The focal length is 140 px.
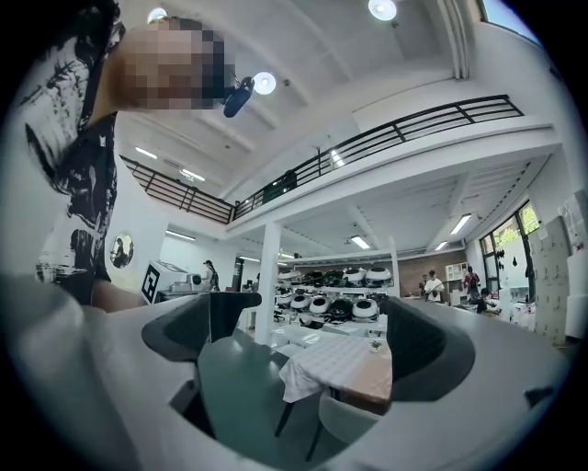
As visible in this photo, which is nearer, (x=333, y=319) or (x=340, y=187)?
(x=333, y=319)

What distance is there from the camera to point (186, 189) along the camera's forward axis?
4.029 metres

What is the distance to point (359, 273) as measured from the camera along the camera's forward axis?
1.650m

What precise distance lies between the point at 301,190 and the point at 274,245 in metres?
1.231

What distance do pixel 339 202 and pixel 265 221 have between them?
1732 millimetres

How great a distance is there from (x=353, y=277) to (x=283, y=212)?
1.832 m

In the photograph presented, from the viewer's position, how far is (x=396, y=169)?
1.517 m

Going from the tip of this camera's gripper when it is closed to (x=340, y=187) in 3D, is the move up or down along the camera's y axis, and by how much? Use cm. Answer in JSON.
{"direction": "up", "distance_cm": 77.4}

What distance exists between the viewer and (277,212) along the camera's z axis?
296.9 cm

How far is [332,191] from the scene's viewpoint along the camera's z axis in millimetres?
2147

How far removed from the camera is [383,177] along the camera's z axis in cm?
162.6

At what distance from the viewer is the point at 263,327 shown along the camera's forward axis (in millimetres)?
2366

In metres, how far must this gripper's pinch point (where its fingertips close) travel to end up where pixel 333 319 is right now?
1.910

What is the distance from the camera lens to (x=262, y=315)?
2.464 metres

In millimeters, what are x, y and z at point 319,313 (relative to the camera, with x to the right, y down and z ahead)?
(372, 1154, 1826)

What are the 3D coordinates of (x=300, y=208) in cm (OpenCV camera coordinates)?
(13.7, -45.6, 252.3)

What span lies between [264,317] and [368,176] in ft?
9.953

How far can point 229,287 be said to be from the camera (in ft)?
17.972

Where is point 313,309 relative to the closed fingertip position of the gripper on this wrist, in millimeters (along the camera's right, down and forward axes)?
(307, 1076, 1786)

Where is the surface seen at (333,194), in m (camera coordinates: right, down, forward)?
(0.643, -0.612, 2.113)

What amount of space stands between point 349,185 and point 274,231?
1.746 meters

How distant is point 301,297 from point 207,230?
3.851 m
